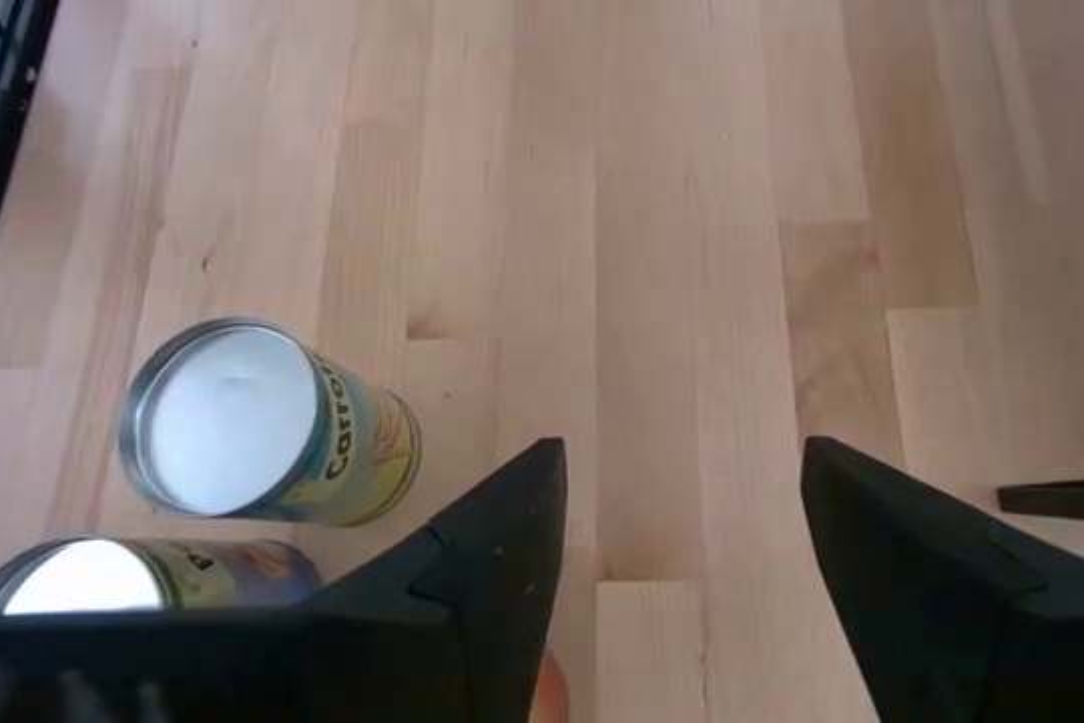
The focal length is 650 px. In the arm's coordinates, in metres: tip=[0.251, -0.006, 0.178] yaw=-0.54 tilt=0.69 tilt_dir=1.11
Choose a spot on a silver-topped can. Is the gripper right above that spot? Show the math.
Silver-topped can: at (261, 438)
Spot straight below the gripper: (681, 535)
Gap right in the image ≈ -0.140 m
Gap up in the image ≈ 0.025 m
Image right, in the arm's axes = (cos(yaw), sin(yaw)) = (cos(-0.54), sin(-0.54)) = (0.858, -0.514)
Image up, in the arm's axes = (-sin(yaw), cos(yaw)) = (0.514, 0.858)
Move = gap right × image right + gap up × image up = -0.140 × (0.858, -0.514) + 0.025 × (0.514, 0.858) = (-0.107, 0.093) m
New position = tip + move = (0.251, -0.006) + (-0.107, 0.093) = (0.144, 0.087) m
Distance to move = √((-0.107)² + 0.093²) = 0.142 m
Lined up (within 0.02 m)? 0.142 ≥ 0.02, so no
